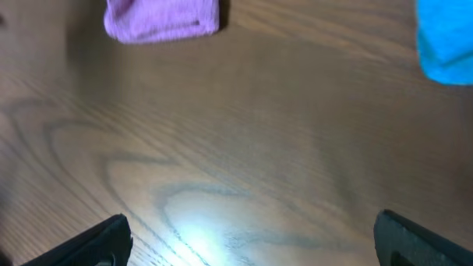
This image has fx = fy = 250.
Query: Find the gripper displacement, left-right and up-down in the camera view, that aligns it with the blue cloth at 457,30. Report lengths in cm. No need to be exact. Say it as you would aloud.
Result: Right: eighteen centimetres, up: seven centimetres.
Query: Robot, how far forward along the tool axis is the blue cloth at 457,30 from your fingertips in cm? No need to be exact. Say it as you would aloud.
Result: Sixteen centimetres.
